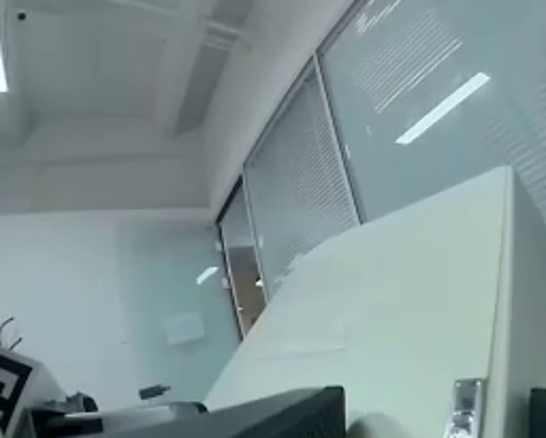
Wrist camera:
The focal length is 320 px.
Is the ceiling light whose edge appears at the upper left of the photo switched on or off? The ceiling light is switched on.
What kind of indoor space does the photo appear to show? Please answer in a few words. An office or workroom interior
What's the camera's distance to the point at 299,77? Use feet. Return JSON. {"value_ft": 5.5}
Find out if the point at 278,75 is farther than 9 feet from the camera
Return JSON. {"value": false}
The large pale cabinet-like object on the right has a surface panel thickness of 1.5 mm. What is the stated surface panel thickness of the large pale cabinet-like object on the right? The stated surface panel thickness is 1.5 mm.
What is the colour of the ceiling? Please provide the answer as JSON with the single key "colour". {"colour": "white"}
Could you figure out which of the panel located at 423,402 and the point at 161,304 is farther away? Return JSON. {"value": "point at 161,304"}
